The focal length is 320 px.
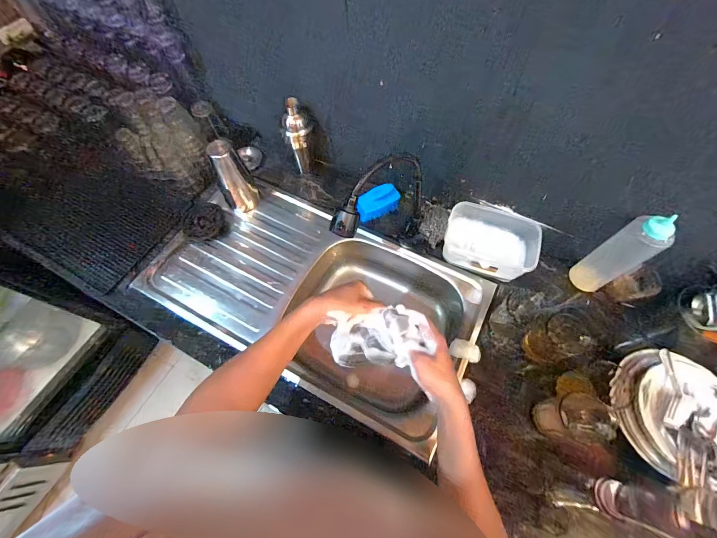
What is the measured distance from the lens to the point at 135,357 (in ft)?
4.584

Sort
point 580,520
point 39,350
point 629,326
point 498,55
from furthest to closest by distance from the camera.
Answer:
point 39,350, point 629,326, point 498,55, point 580,520

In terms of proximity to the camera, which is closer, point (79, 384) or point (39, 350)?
point (39, 350)

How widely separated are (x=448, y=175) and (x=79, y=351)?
1.461 meters

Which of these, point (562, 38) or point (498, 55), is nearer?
point (562, 38)

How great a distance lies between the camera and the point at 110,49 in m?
0.861

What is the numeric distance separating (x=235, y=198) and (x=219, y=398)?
56.4 cm

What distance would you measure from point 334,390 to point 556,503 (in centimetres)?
44.2

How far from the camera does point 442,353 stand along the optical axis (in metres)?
0.450

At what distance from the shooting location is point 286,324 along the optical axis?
1.450 feet

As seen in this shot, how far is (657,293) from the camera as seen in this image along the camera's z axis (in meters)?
0.651

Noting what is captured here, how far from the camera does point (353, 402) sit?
65.7 centimetres

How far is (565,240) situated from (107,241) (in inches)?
43.42

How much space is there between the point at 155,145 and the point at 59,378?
3.330ft

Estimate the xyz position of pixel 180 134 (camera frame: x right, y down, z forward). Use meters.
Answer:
(-0.438, -0.331, 0.779)

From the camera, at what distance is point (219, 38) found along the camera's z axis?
0.789 m

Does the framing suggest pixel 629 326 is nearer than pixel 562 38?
No

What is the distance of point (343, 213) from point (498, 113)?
16.20 inches

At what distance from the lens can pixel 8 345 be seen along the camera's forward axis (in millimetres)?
1007

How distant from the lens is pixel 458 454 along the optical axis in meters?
0.410

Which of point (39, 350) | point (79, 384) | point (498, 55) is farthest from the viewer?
point (79, 384)

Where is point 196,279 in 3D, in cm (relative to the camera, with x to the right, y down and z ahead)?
(-38.7, 2.6, 75.5)

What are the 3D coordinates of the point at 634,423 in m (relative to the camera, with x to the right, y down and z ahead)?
(0.487, 0.274, 0.560)
